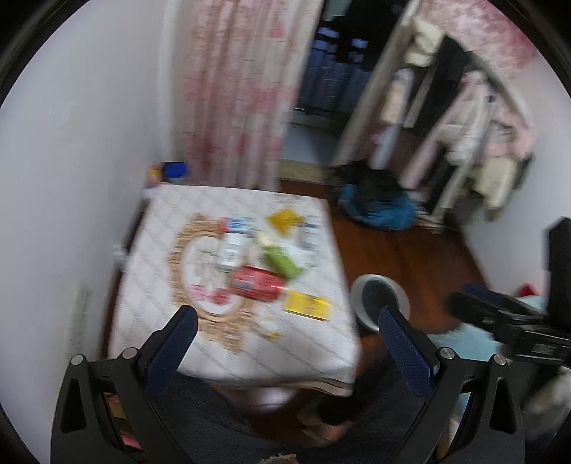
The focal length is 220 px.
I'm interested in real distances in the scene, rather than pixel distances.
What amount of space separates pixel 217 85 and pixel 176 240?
75.9 cm

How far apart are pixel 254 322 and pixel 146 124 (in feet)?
3.675

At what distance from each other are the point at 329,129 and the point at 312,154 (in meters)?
0.954

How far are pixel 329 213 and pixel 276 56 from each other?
1.018 m

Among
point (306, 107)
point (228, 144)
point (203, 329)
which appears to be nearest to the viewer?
point (203, 329)

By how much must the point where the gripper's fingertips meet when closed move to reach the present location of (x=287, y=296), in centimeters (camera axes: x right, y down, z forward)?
(-0.2, 9.2, 38.0)

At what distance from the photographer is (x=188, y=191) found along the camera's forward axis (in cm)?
65.1

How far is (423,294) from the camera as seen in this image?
3.941 feet

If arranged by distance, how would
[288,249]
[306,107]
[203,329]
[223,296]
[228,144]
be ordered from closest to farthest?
[203,329], [223,296], [288,249], [228,144], [306,107]

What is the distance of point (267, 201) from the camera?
70.6 centimetres

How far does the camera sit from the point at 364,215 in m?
1.329

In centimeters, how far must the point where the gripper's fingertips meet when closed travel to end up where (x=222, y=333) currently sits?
35.7

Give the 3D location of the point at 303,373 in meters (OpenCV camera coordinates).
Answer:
(0.034, 0.281, 0.414)

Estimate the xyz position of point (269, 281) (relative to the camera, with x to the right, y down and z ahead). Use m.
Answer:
(-0.039, 0.083, 0.460)

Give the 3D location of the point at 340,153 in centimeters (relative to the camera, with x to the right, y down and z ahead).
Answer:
(37.6, -63.2, 143.6)

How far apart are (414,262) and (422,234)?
404mm

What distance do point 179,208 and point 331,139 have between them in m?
2.235

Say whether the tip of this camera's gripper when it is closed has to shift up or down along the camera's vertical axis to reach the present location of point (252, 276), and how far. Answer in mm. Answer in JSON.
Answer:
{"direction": "down", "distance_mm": 36}

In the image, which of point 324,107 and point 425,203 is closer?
point 425,203

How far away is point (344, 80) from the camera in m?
2.112

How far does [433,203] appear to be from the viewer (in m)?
1.235

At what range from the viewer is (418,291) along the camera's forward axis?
1.206m

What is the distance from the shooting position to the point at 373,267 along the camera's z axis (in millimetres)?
1234

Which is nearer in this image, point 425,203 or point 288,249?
point 288,249

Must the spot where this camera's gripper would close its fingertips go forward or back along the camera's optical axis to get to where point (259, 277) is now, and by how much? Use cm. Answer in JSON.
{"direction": "forward", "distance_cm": 33.0}

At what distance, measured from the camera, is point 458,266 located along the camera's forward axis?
58.73 inches
